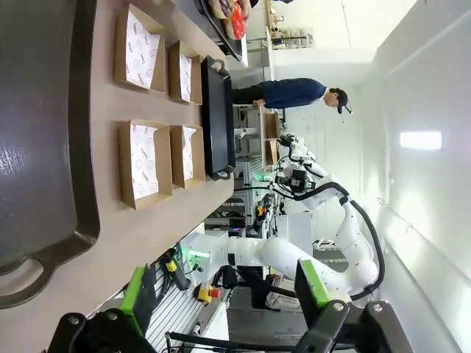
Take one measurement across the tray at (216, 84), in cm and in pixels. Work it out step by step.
Physical size ≈ 40.5 cm
Opposite edges: (214, 59), (220, 178)
Size in the image = sqrt((220 - 214)^2 + (178 - 59)^2) = 119 px
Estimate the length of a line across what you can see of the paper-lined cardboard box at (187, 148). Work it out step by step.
Physical size ≈ 15.8 cm
Opposite edges: (186, 124), (189, 187)
Size in the image = sqrt((189 - 186)^2 + (187 - 124)^2) = 63 px
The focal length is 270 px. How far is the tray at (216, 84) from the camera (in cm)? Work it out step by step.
Depth = focal length * physical size / size in the image = 270 * 40.5 / 119 = 91.9 cm
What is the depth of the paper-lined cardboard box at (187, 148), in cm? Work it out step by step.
Depth = focal length * physical size / size in the image = 270 * 15.8 / 63 = 67.7 cm
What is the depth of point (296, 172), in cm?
101.1
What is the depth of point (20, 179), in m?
0.225
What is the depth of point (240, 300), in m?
3.726
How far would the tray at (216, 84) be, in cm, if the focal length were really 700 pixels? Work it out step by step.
Depth = focal length * physical size / size in the image = 700 * 40.5 / 119 = 238.2 cm
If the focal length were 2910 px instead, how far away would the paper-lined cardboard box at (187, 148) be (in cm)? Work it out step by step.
Depth = focal length * physical size / size in the image = 2910 * 15.8 / 63 = 729.8 cm
